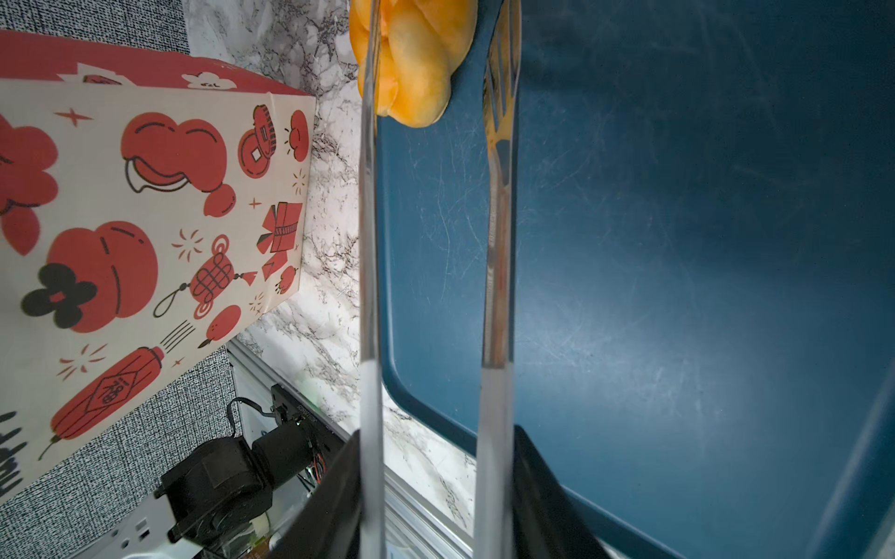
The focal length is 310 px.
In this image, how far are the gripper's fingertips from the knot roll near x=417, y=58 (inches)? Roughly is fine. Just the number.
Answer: 7
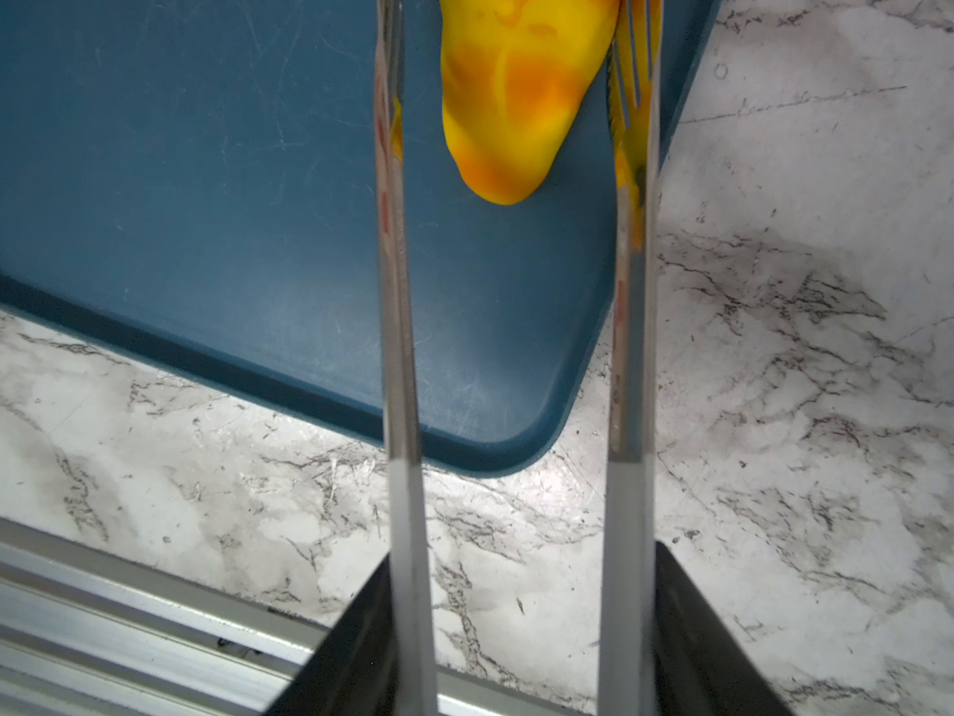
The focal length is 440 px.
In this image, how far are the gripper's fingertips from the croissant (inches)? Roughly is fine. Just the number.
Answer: 5
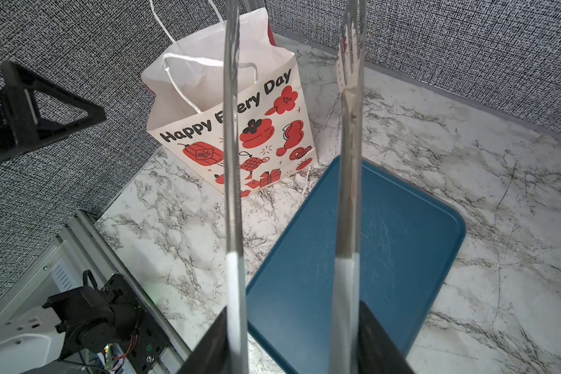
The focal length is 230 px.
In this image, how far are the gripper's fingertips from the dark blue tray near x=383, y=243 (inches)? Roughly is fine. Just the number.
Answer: 15
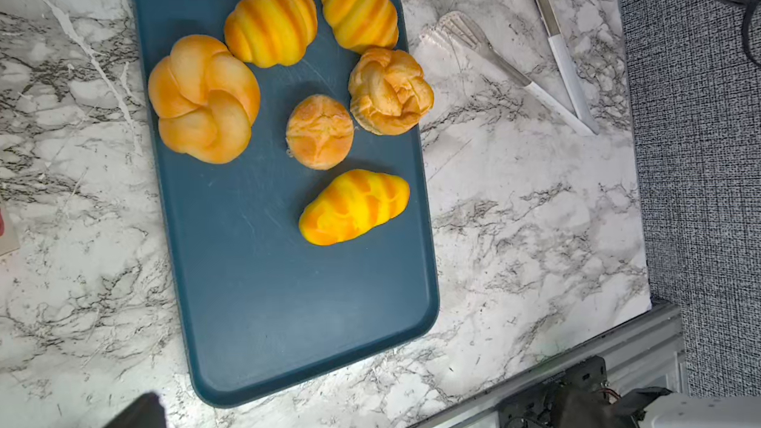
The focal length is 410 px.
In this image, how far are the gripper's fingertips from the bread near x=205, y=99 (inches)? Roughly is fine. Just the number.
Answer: 12
